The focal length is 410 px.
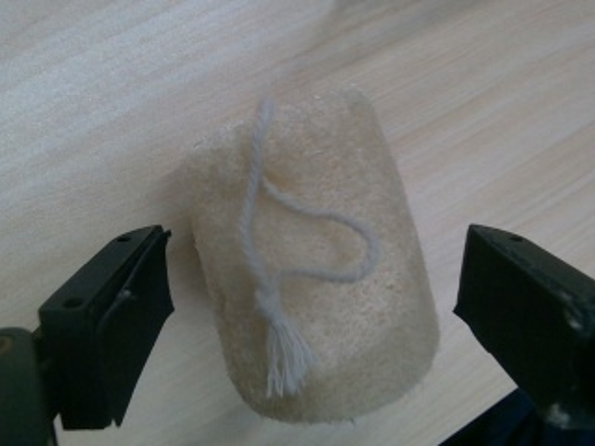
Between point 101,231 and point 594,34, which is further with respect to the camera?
point 594,34

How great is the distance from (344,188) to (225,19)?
8.0cm

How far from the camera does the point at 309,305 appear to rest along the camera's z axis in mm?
93

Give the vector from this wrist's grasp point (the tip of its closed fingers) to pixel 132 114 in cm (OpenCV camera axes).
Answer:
(-5.7, -4.3, 1.6)

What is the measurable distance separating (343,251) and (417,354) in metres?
0.033

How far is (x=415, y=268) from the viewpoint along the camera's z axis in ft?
0.339

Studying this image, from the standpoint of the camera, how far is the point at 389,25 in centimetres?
15.5

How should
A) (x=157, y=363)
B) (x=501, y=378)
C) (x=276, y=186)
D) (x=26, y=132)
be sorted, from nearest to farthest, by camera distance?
(x=276, y=186) → (x=26, y=132) → (x=157, y=363) → (x=501, y=378)

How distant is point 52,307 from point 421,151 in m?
0.148

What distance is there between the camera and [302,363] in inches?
3.64

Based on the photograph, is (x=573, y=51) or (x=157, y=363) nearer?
(x=157, y=363)

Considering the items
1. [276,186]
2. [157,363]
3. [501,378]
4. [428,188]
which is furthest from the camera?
[501,378]

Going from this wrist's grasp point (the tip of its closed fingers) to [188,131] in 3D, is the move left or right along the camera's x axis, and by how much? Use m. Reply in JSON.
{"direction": "left", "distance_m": 0.041}

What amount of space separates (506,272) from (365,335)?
0.034m

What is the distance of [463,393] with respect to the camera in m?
0.203

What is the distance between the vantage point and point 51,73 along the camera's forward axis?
11.9 centimetres

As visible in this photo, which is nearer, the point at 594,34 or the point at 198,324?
the point at 198,324

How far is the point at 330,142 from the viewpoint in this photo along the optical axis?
0.310ft

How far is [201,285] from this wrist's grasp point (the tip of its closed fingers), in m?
0.054

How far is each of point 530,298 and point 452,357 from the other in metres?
0.133

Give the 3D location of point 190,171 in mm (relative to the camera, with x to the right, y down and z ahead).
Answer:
(-27, -13, 100)

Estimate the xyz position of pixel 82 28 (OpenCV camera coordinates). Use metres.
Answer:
(-0.066, -0.060, 0.120)

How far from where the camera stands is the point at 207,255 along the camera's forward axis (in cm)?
9.8

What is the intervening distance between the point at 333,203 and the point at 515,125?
133 millimetres

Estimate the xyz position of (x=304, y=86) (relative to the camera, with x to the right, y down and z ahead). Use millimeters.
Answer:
(2, -50, 148)

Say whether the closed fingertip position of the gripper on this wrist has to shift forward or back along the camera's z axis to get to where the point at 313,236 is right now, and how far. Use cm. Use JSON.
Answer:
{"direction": "back", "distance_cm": 2.0}

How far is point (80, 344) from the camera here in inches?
2.45
